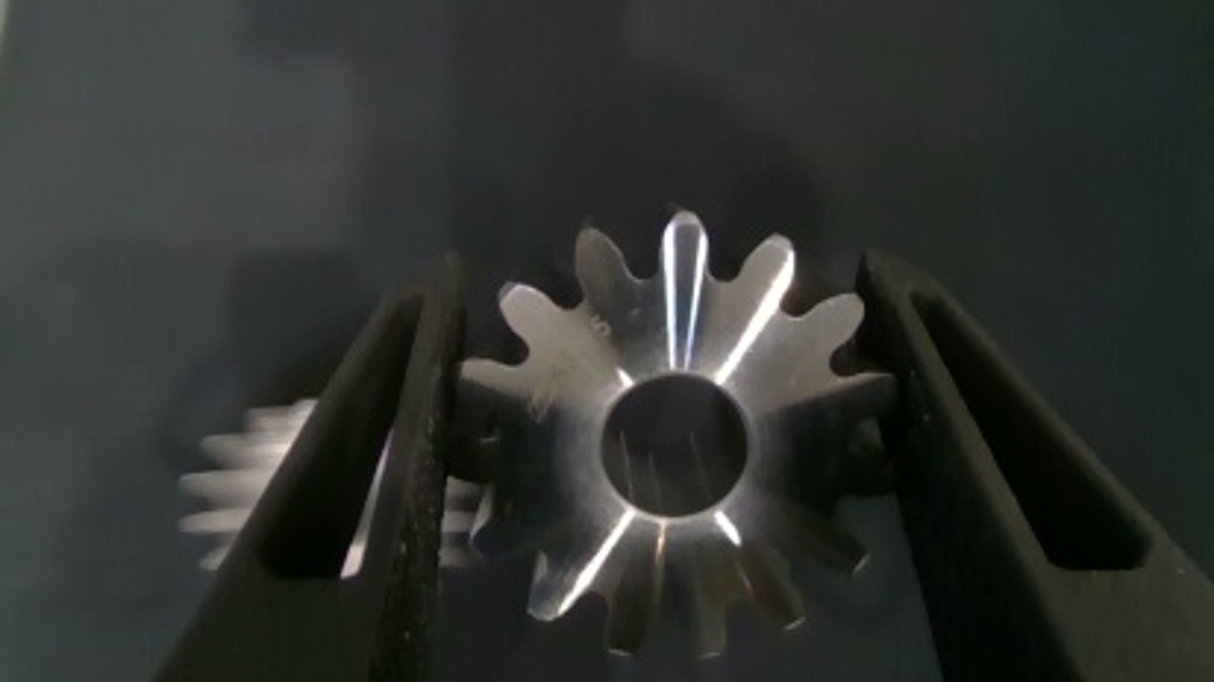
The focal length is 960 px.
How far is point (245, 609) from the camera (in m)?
0.073
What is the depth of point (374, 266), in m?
0.171
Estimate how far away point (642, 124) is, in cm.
16.6
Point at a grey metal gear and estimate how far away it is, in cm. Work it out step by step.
Location: (618, 504)
Edges: (670, 600), (683, 212)
Apparent span = √((683 − 670)² + (600 − 212)²) = 388 px
Actual span ≈ 4.5 cm
Depth = focal length × actual span / apparent span = 960 × 4.5 / 388 = 11.1 cm
